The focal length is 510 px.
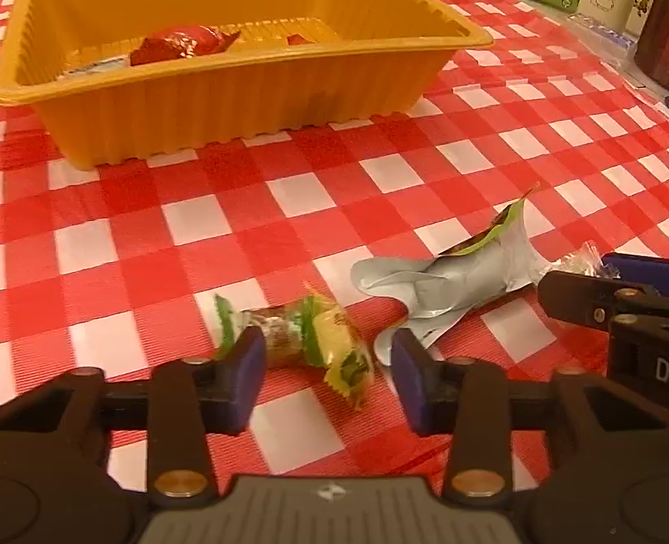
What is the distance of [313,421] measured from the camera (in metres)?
0.18

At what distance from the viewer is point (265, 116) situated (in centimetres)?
26.9

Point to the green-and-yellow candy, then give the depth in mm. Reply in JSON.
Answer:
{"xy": [316, 335], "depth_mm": 181}

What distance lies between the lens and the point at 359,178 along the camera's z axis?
0.896 feet

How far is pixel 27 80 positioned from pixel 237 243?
134 millimetres

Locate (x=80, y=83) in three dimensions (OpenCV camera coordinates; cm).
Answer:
(-10.8, -7.7, 18.4)

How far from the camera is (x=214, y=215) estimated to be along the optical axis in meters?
0.24

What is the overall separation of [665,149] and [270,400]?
15.17 inches

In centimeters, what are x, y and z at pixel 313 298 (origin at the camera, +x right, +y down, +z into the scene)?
(-0.8, 1.0, 18.8)

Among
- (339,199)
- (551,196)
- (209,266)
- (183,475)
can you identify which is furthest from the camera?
(551,196)

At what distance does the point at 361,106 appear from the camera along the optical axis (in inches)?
11.61

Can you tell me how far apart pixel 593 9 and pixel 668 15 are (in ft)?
0.34

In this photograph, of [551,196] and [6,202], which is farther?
[551,196]

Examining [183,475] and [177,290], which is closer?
[183,475]

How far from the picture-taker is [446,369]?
103 millimetres

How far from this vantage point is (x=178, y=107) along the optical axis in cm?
23.3

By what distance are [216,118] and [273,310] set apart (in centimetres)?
11.9

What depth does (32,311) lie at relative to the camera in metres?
0.19

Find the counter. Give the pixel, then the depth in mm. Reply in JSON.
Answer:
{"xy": [3, 260], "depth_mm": 201}
